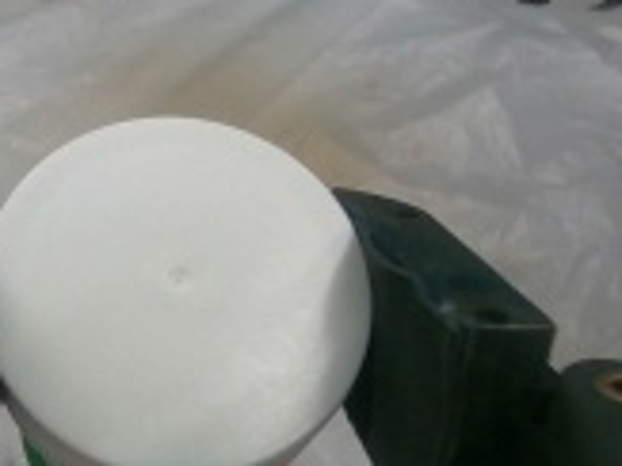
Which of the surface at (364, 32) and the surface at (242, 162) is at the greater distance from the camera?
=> The surface at (364, 32) is farther.
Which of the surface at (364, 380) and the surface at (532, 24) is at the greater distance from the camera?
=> The surface at (532, 24) is farther.
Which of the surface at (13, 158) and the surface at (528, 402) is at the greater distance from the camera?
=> The surface at (13, 158) is farther.
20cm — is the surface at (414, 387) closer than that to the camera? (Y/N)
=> Y.
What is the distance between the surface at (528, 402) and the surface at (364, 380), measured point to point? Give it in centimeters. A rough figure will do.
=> Approximately 2cm.
